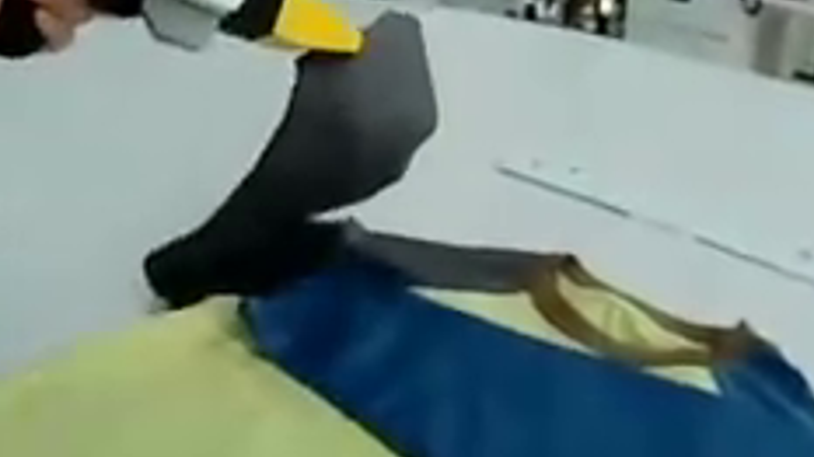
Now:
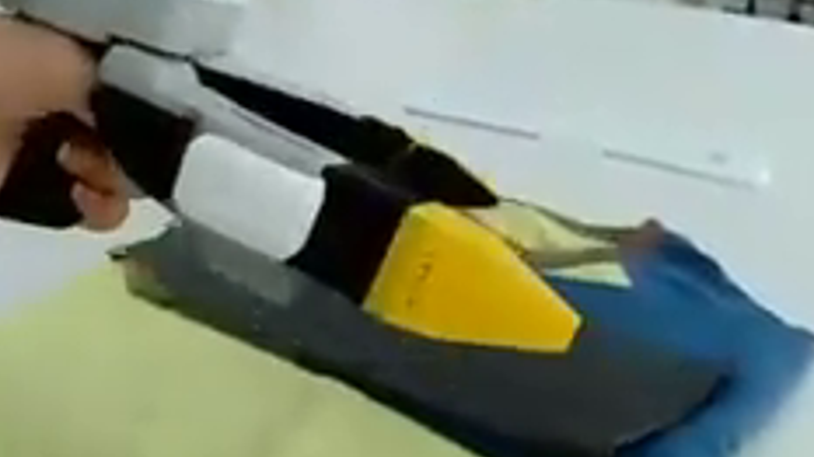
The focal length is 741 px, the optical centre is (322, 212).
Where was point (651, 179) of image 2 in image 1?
[739, 273]
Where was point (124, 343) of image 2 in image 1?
[196, 404]
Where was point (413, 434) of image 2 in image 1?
out of view
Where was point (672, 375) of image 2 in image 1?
out of view
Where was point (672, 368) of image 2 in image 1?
out of view
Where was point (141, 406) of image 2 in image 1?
out of view
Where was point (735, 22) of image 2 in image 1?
out of view
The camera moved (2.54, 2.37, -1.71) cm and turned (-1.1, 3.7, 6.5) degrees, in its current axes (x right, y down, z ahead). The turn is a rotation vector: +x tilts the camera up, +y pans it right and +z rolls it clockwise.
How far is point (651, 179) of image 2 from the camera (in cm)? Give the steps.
In image 1: (739, 273)
Lens distortion: too large to triangulate
Depth ≈ 46.6 cm
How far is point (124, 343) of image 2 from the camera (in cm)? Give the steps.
In image 1: (196, 404)
Lens distortion: too large to triangulate
Depth ≈ 34.1 cm
